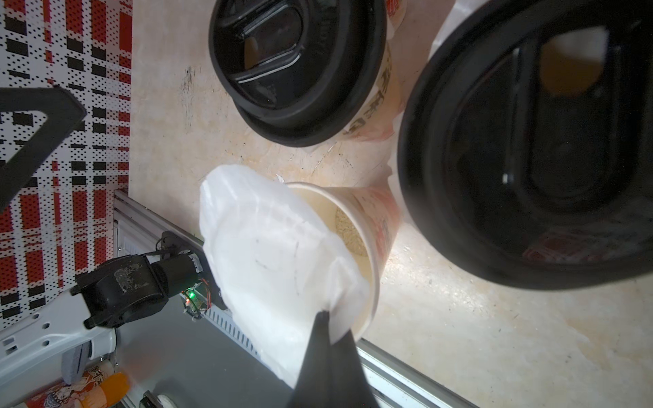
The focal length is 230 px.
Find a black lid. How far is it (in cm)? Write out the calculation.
Position in the image: (298, 53)
Edges: (217, 73), (376, 73)
Span in the image = 376 - 217 = 159 px
Actual span: about 7.5 cm
Depth = focal length * actual span / span in the image = 230 * 7.5 / 159 = 10.8 cm
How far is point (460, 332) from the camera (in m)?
0.254
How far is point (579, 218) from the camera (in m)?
0.063
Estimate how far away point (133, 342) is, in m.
0.598
